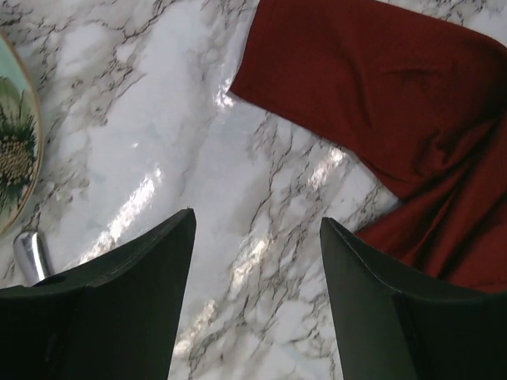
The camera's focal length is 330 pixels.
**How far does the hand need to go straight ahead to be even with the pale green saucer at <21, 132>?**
Around 7.6cm forward.

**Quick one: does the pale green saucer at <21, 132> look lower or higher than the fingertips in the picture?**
The pale green saucer at <21, 132> is higher in the picture.

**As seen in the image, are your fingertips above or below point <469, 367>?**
In the image, the fingertips are above point <469, 367>.

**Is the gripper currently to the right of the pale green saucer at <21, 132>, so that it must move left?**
Yep.

